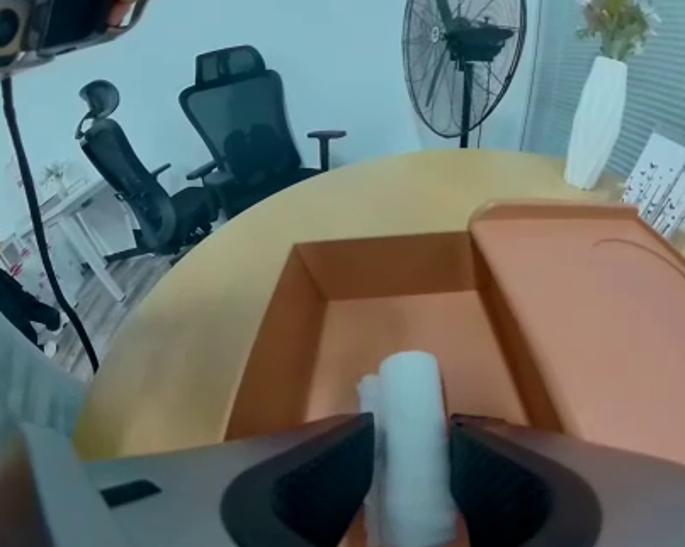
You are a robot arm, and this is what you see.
Question: How far away does the orange box located at (376, 308) sit from the point where this was shot? A rough figure will do.
Answer: 193mm

Question: Compare the depth of the surface at (476, 221) and the small white roll located at (412, 435). Which is farther?
Answer: The surface at (476, 221)

Question: In three-dimensional space, how far apart are the orange box located at (376, 308) and the small white roll located at (412, 435)? A rough figure will do.
Answer: 107mm

Question: Tell me: the surface at (373, 184) or the surface at (509, 408), which is nearer the camera?
Answer: The surface at (509, 408)

Question: Depth estimate for the surface at (595, 328), please. A rough figure will do.
Answer: 74mm

